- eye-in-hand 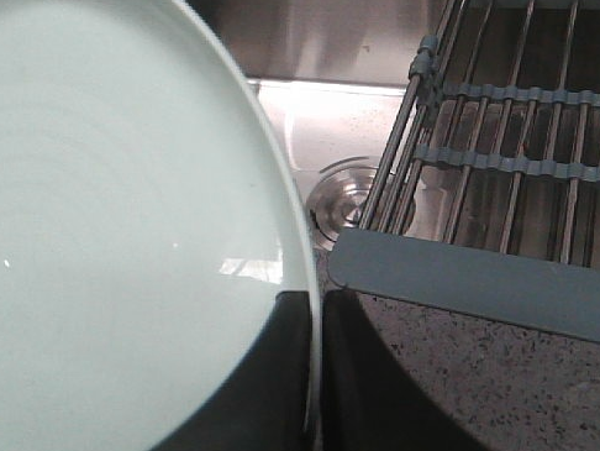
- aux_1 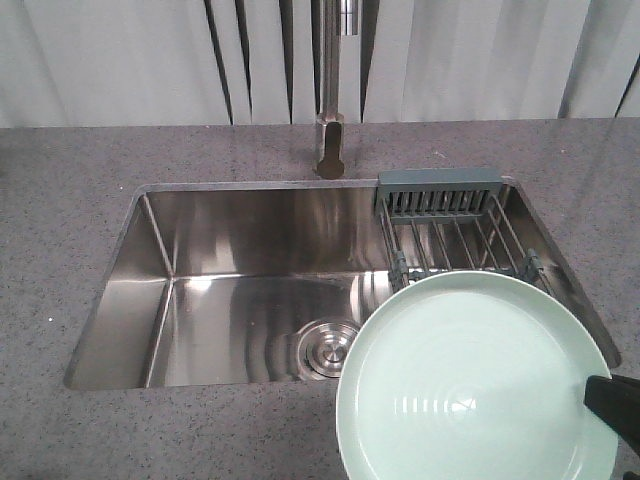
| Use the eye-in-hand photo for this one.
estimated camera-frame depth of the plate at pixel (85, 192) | 162 mm |
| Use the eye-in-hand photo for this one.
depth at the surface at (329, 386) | 97 mm |
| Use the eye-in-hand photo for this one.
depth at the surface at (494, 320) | 273 mm |
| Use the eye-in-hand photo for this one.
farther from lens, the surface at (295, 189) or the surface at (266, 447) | The surface at (295, 189) |
